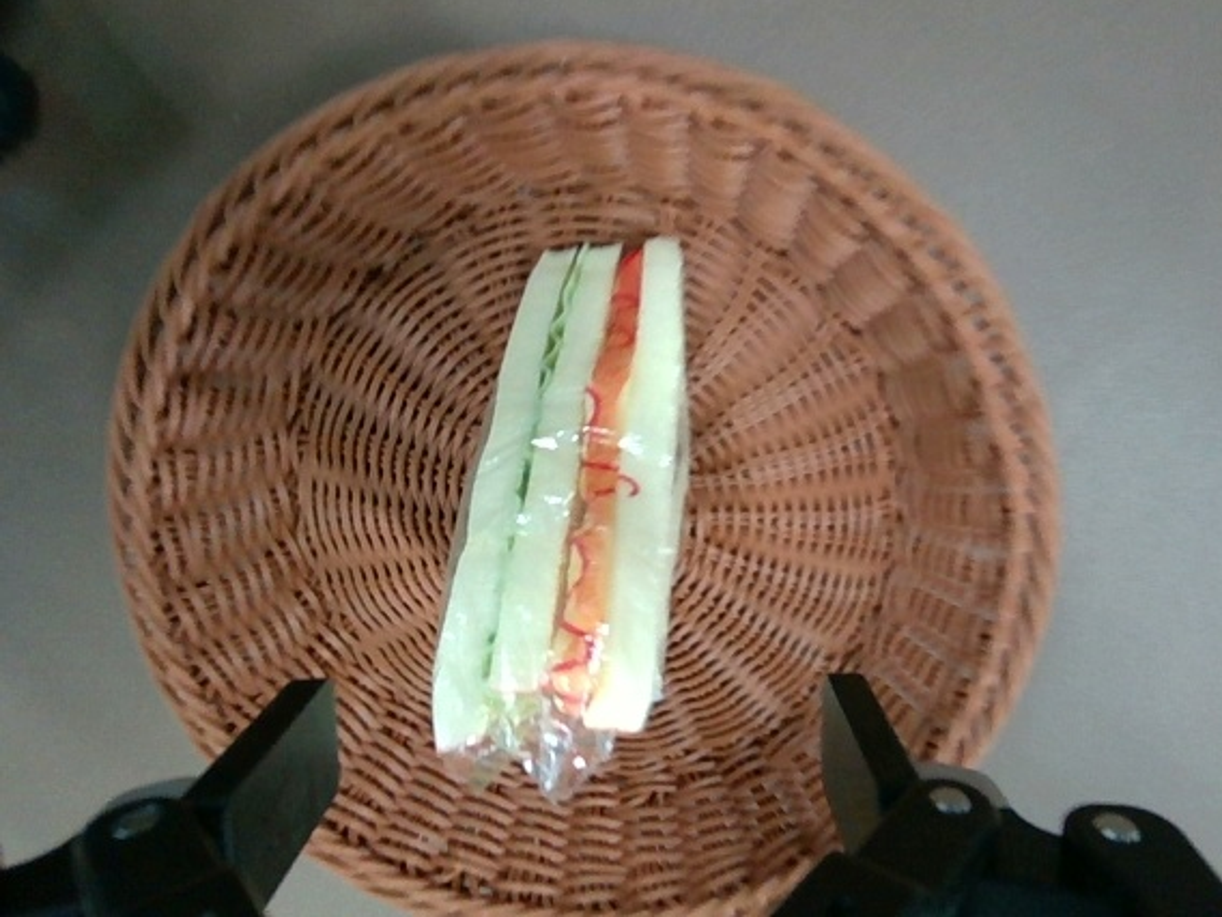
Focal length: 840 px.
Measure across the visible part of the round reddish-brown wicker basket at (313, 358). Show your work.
True size: about 28.6 cm
Edges: (110, 488), (1052, 470)
Size in pixels = sqrt((1052 - 110)^2 + (488 - 470)^2) = 942 px
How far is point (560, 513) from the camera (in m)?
0.209
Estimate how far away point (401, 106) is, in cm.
22.9
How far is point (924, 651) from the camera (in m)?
0.279
